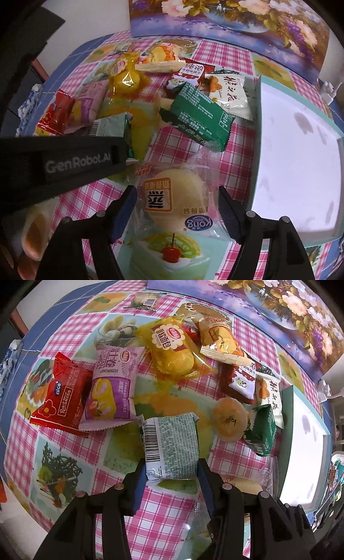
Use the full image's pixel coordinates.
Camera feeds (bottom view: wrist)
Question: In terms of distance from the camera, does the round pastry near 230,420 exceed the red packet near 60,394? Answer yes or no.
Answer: yes

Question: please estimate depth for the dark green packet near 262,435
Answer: ~102 mm

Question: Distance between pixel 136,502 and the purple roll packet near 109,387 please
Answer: ~99 mm

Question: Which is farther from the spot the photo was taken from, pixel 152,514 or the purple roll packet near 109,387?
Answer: pixel 152,514

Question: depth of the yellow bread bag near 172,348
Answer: ~118 mm

